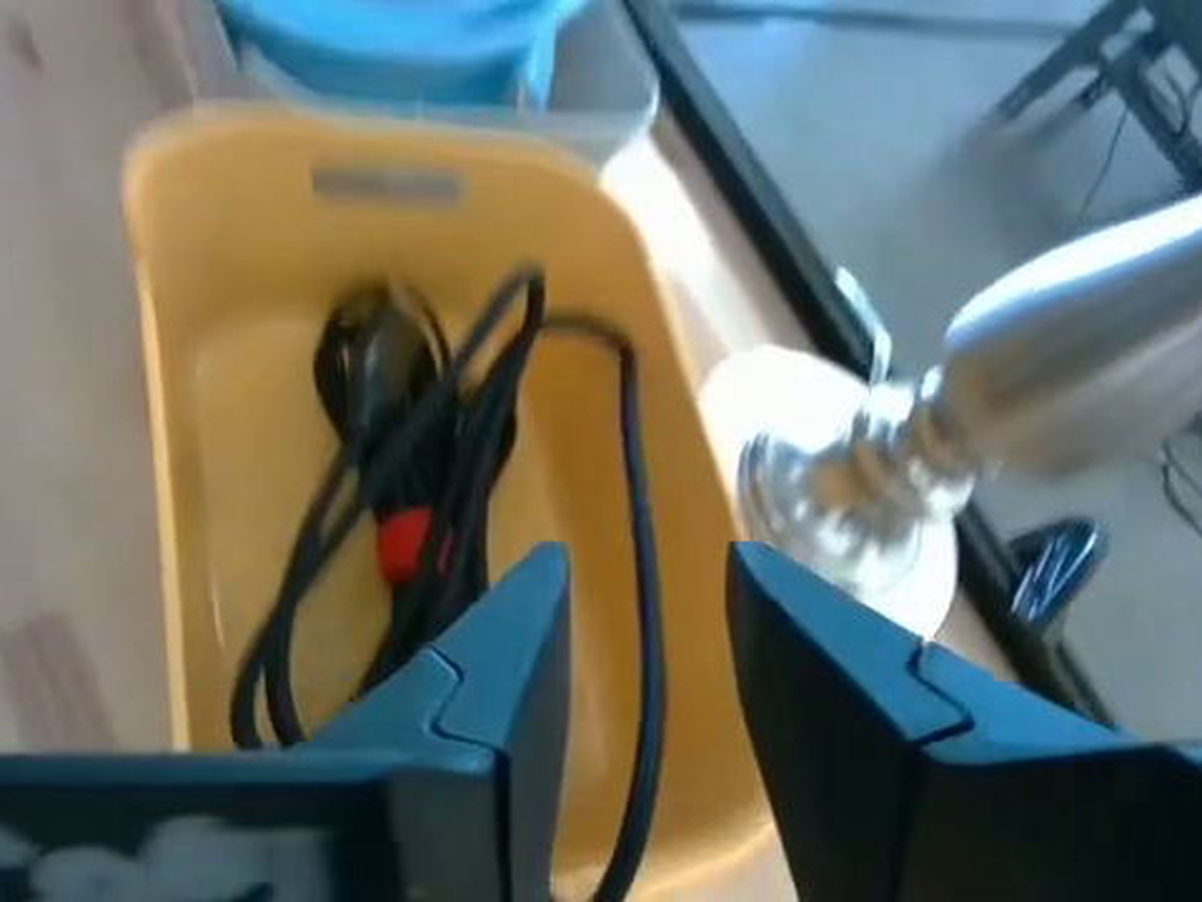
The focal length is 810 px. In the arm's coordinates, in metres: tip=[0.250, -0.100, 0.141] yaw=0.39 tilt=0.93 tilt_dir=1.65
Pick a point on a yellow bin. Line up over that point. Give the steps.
Yellow bin: at (289, 204)
Spot straight below the gripper: (422, 752)
Error right in the picture ~ -0.065 m
Error up in the picture ~ 0.136 m
Picture right, in the arm's axes = (cos(yaw), sin(yaw)) = (cos(0.39), sin(0.39)) = (0.925, 0.380)
Picture up, in the arm's axes = (-sin(yaw), cos(yaw)) = (-0.380, 0.925)
Move = error right * picture right + error up * picture up = -0.065 * (0.925, 0.380) + 0.136 * (-0.380, 0.925) = (-0.112, 0.101) m
New position = tip + move = (0.250, -0.100) + (-0.112, 0.101) = (0.138, 0.001) m
Distance to move = sqrt((-0.112)**2 + 0.101**2) = 0.151 m
Lined up to begin with (within 0.02 m)? 0.151 >= 0.02, so no
